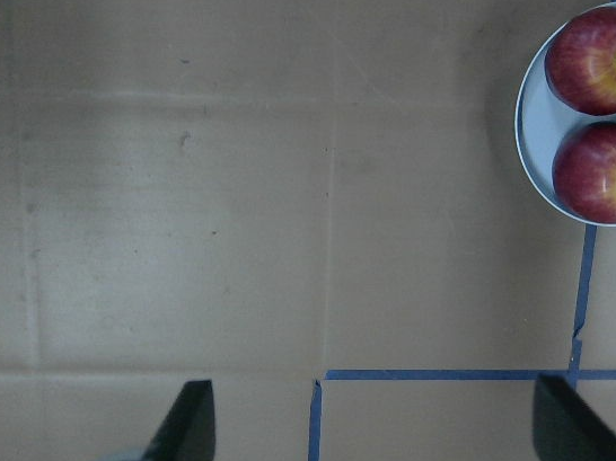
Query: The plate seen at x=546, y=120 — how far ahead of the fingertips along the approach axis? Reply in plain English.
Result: Along where the gripper points, the separation between its tips and the plate seen at x=546, y=120 is 28.9 cm.
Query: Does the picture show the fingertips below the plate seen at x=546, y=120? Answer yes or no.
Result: Yes.
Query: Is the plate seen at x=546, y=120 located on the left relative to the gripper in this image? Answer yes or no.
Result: no
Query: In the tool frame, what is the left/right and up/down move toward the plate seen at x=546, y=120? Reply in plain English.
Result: The sideways and vertical offset from the gripper's axis to the plate seen at x=546, y=120 is 16.6 cm right and 9.5 cm up.
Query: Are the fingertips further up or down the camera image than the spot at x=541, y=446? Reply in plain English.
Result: The fingertips are further up in the camera image.
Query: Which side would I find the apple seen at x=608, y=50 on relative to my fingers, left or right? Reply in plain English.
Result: In this image, the apple seen at x=608, y=50 sits on the gripper's right.
